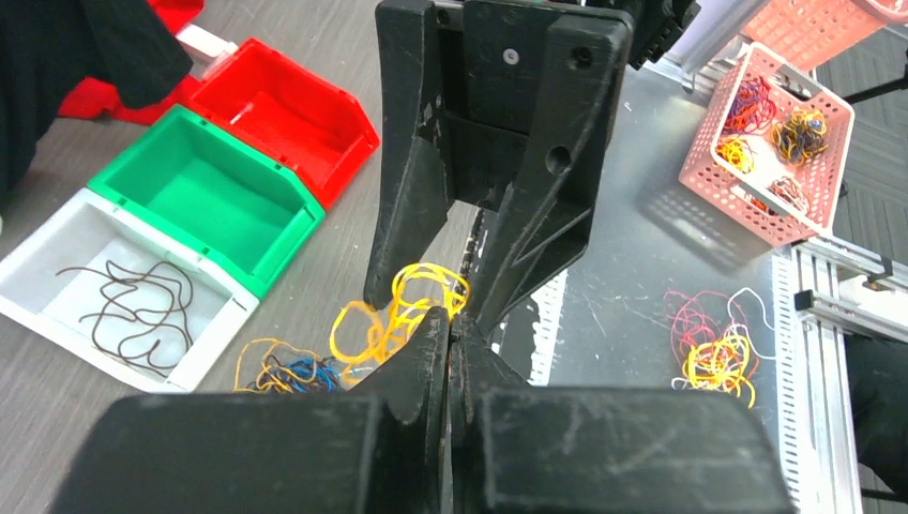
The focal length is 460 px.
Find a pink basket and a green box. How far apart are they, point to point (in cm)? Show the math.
Pink basket: at (713, 179), depth ≈ 67.9 cm
Green box: at (194, 181), depth ≈ 52.4 cm
Offset in the image plane ≈ 68.1 cm
Depth offset = 67.9 - 52.4 = 15.5 cm
Straight-line distance = √(offset in the image plane² + depth offset²) = √(68.1² + 15.5²) = 69.8 cm
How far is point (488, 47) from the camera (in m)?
0.168
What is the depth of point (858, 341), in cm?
70.3
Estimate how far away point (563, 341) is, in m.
0.576
